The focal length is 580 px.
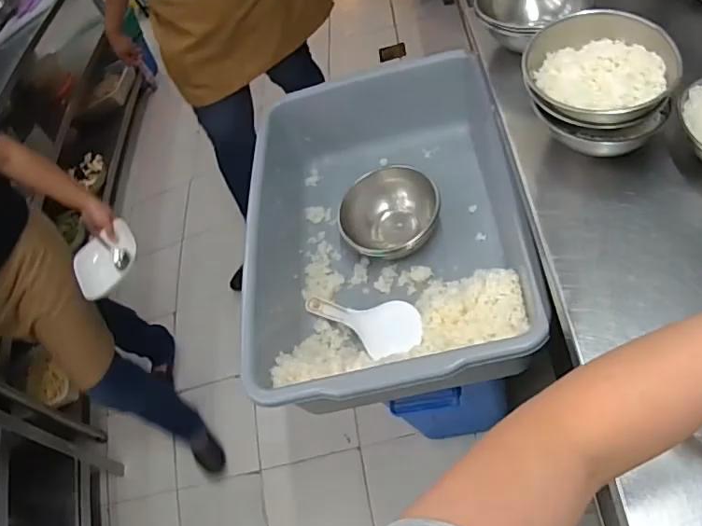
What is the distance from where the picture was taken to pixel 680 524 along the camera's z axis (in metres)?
0.42

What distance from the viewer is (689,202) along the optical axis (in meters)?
0.59

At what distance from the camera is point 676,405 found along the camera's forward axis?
0.847ft

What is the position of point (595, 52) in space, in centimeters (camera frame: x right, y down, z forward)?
(26.4, -25.7, 59.9)

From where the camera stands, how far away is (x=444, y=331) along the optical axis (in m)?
0.76

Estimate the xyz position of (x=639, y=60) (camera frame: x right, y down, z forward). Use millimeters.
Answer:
(306, -246, 569)

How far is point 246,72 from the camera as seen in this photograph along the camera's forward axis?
56.38 inches

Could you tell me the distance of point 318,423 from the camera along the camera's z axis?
1.48 metres

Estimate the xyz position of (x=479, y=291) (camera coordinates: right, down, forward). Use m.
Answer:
(0.180, 0.040, 0.794)

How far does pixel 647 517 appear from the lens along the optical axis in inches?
16.93

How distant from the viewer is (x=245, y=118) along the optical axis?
150.8 centimetres

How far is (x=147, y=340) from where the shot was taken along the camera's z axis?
1693 millimetres
